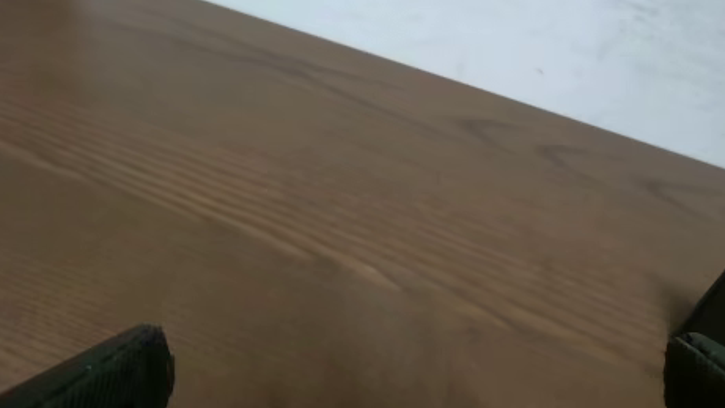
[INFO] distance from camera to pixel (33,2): 555mm
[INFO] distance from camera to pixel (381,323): 307mm
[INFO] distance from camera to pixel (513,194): 436mm
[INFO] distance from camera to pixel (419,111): 525mm
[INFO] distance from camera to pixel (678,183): 507mm
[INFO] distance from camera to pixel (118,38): 528mm
